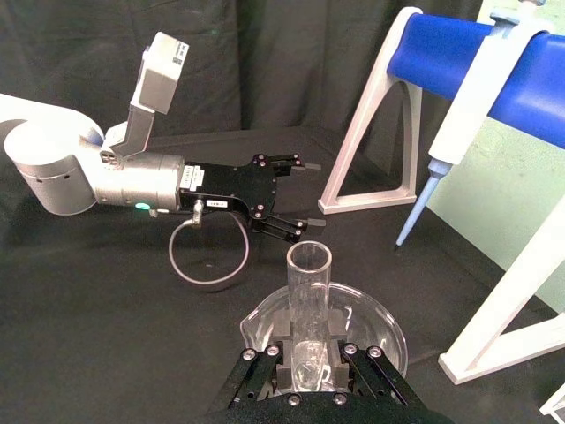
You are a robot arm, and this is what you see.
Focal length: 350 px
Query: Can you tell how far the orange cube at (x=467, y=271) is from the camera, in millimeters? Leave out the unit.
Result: Orange cube not found.
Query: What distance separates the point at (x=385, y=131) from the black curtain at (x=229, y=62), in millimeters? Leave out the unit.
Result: 399
